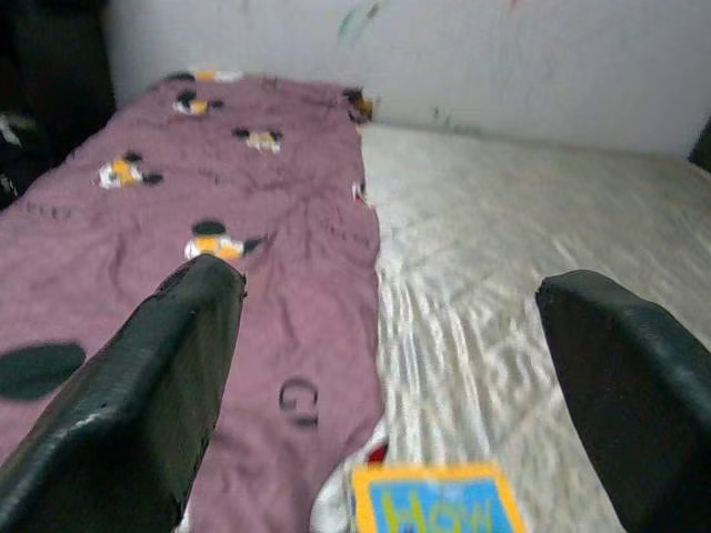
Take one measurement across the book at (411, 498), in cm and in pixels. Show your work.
Physical span: about 16.5 cm
Endpoints: (354, 498), (516, 498)
Apparent span = 516 - 354 = 162 px
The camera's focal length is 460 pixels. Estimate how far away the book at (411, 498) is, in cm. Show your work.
Depth = focal length * physical span / apparent span = 460 * 16.5 / 162 = 46.9 cm
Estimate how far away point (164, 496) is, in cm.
6.7
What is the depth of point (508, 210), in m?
1.02
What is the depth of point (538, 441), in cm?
52.1
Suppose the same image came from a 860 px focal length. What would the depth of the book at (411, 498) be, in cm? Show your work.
Depth = focal length * physical span / apparent span = 860 * 16.5 / 162 = 87.6 cm
